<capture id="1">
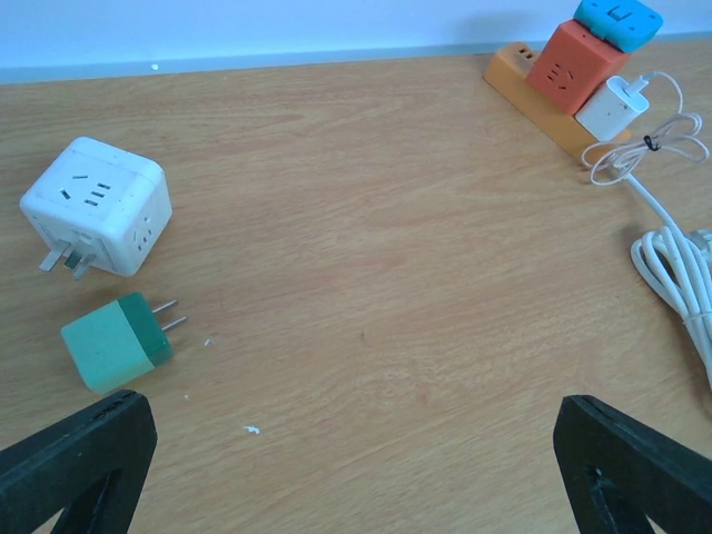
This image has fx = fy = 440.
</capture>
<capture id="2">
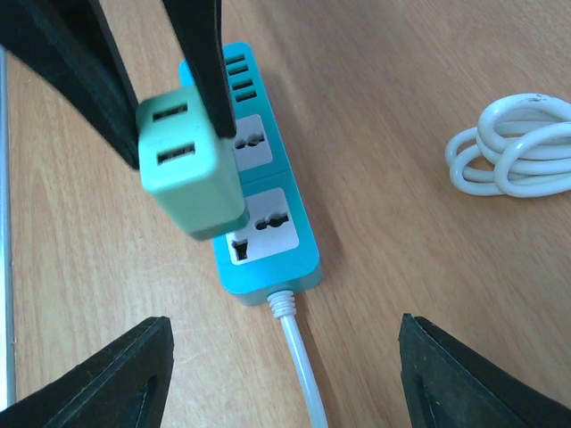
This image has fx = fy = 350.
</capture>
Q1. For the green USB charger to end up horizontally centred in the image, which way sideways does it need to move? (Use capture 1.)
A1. right

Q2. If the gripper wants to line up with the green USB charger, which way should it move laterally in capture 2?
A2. left

